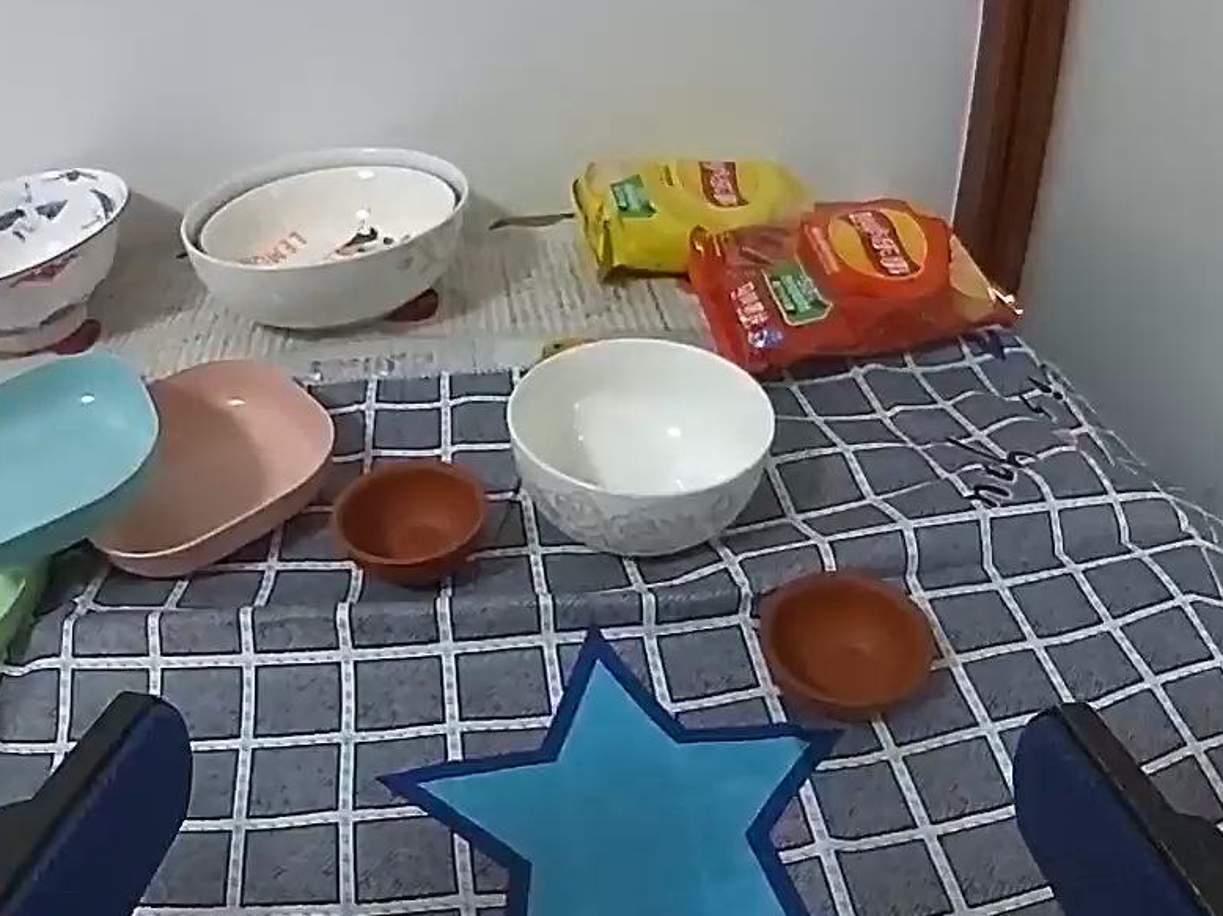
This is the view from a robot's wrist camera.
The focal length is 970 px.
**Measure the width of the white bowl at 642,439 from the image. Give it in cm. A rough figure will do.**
12

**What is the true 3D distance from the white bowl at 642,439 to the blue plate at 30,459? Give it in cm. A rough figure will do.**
32

